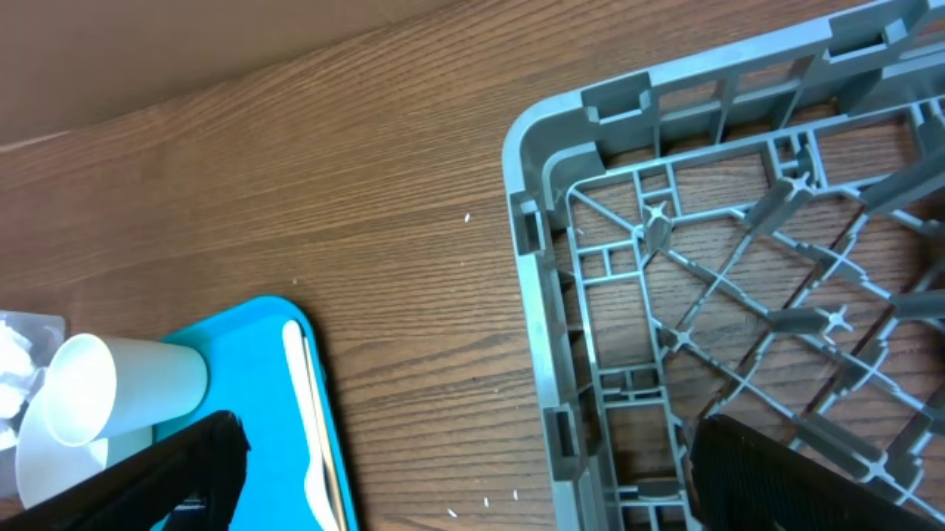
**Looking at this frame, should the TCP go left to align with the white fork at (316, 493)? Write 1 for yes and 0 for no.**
1

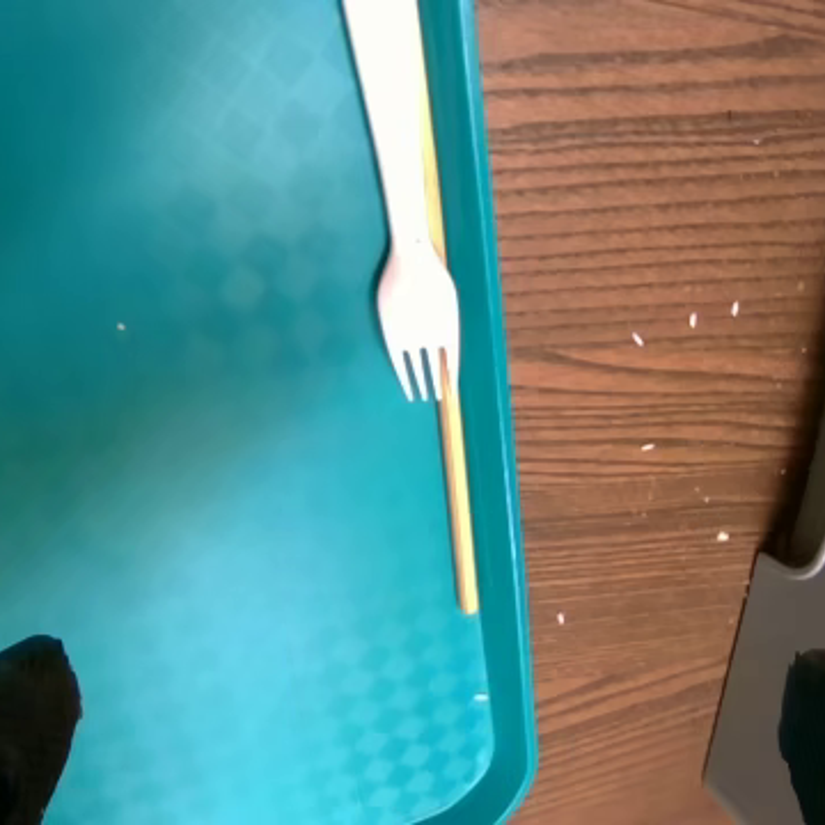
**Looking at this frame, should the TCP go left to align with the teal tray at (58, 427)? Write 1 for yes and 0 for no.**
1

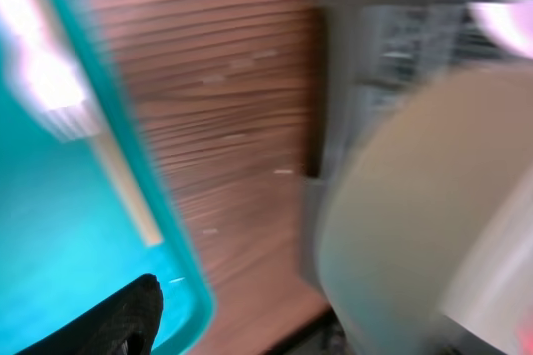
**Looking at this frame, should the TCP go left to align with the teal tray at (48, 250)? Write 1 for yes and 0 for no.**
1

